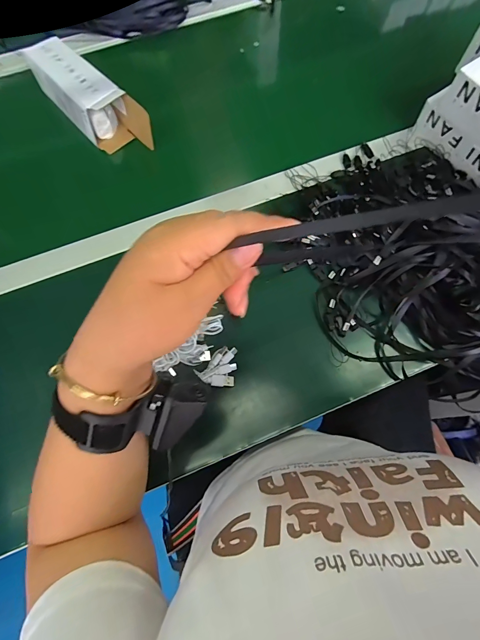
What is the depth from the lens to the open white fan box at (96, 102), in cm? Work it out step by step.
Opposite edges: (43, 40), (152, 150)
Physical span parallel to the image plane ≈ 24.2 cm
Span in the image = √((152 - 43)² + (150 - 40)²) = 155 px
Focal length ≈ 320 px
Distance from the camera = focal length × physical span / span in the image = 320 × 24.2 / 155 = 50.0 cm
